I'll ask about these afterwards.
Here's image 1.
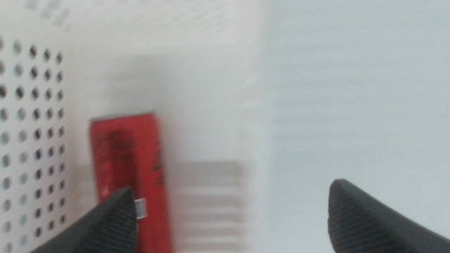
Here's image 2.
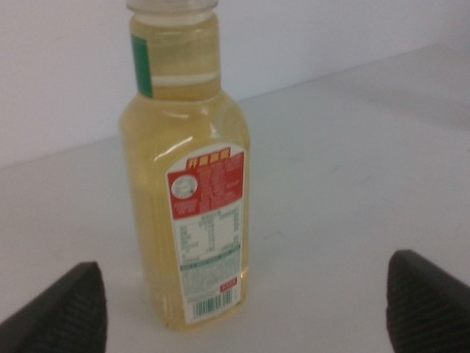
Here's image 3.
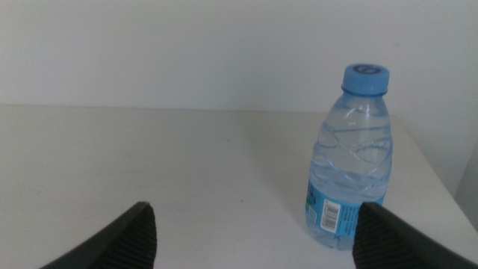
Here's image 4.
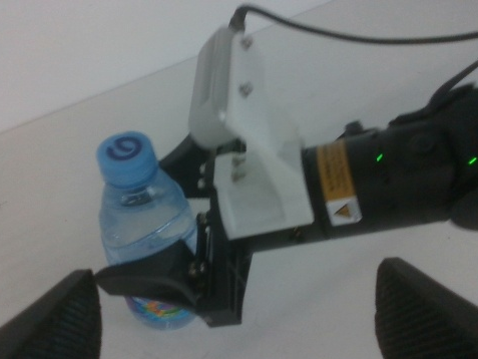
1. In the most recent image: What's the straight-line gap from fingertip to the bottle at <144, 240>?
around 16.0 centimeters
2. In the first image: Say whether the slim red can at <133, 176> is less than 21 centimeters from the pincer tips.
yes
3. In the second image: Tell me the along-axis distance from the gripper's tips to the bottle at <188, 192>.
around 11.3 centimeters
